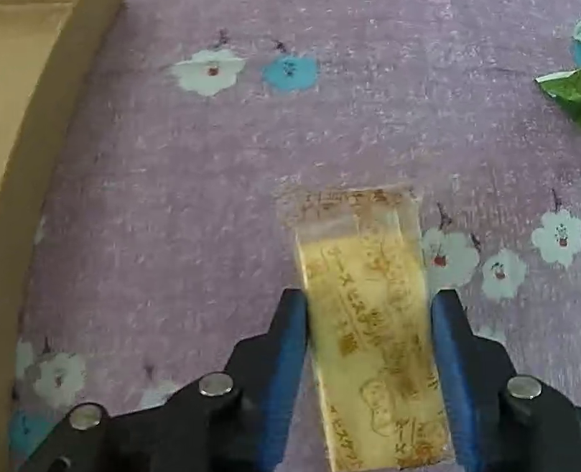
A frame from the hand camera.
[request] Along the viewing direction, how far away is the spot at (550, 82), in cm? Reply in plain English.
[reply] The camera sees the spot at (550, 82) at a depth of 15.8 cm.
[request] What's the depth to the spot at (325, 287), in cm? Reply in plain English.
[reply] Relative to the camera, the spot at (325, 287) sits at a depth of 12.0 cm.
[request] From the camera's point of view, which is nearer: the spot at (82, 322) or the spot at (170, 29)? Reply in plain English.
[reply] Of the spot at (82, 322) and the spot at (170, 29), nearest the camera position is the spot at (82, 322).
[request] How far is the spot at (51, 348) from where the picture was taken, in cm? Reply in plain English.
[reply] From the viewpoint of this photo, the spot at (51, 348) is 13.2 cm away.
